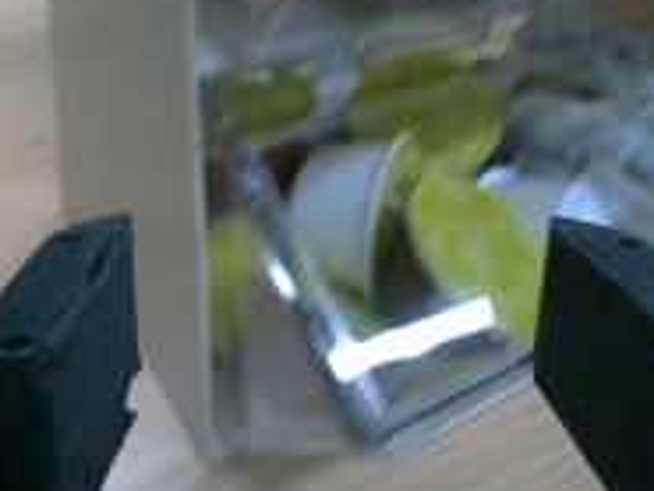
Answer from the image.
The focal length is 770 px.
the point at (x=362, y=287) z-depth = 19.4 cm
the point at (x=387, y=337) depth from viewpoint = 18.1 cm
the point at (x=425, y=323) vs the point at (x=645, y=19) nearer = the point at (x=425, y=323)
